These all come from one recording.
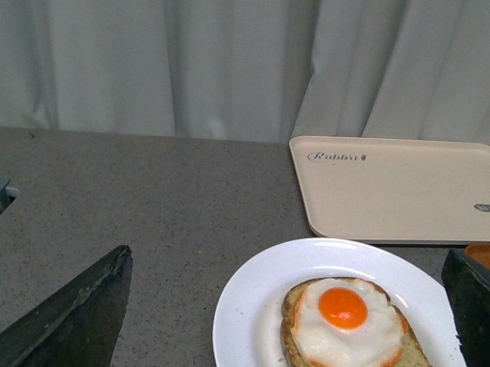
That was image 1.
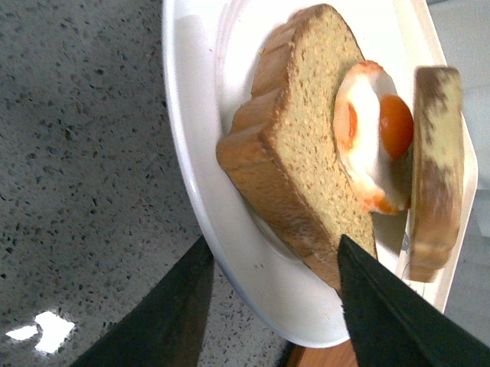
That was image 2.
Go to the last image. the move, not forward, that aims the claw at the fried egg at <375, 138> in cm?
right 5.4 centimetres, up 1.7 centimetres

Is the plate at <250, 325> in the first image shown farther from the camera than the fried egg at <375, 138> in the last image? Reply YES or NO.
YES

